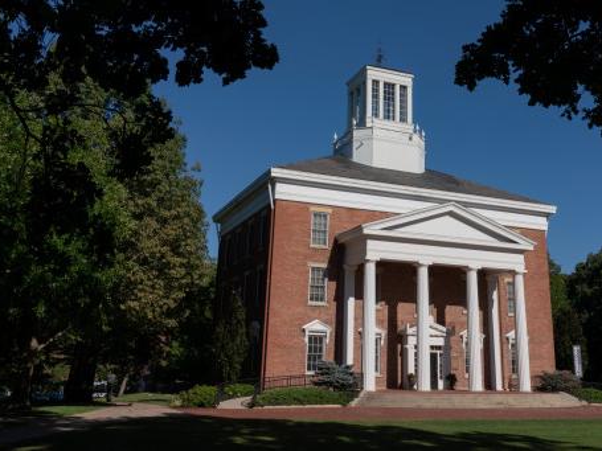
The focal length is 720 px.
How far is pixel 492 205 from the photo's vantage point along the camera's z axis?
38153 millimetres

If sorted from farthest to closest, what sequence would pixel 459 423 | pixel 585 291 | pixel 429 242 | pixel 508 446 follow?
pixel 585 291, pixel 429 242, pixel 459 423, pixel 508 446

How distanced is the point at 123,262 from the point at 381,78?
20692mm

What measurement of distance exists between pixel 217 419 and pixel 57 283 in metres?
6.89

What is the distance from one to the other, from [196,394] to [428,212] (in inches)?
532

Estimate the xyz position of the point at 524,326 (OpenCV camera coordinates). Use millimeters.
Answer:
(11064, 4994, 34618)

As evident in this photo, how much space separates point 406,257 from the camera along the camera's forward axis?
33555 millimetres

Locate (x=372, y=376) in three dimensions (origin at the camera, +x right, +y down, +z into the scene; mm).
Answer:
(3169, 6677, 31627)

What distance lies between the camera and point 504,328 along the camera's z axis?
37.1 meters

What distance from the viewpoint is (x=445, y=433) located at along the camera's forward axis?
55.4 ft

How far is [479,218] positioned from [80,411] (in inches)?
782

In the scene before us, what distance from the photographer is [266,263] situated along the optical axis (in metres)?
35.7

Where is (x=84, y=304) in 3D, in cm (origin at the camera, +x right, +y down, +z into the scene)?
(-773, 285, 2686)

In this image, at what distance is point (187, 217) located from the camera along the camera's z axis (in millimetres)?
37367

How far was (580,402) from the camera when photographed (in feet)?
106

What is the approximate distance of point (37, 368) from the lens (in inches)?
1576

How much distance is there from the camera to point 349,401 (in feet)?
97.1

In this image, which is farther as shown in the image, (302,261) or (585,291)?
(585,291)

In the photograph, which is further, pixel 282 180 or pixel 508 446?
pixel 282 180

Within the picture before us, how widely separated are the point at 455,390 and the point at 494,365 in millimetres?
2882

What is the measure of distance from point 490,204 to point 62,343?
22402 mm

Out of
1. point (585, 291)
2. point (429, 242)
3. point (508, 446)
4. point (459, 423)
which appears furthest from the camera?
point (585, 291)

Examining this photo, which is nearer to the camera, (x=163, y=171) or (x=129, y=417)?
(x=129, y=417)
